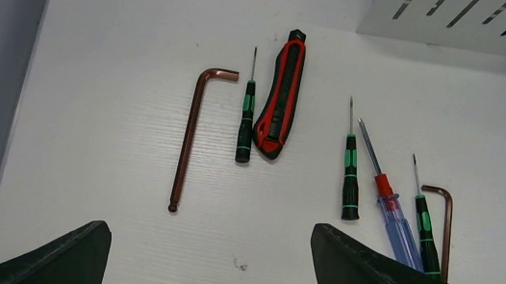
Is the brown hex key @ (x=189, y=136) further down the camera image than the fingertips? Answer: no
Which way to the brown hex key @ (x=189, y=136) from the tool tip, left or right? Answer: left
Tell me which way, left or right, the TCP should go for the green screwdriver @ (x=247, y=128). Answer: right
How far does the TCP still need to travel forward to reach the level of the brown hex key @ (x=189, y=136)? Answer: 23.4 cm
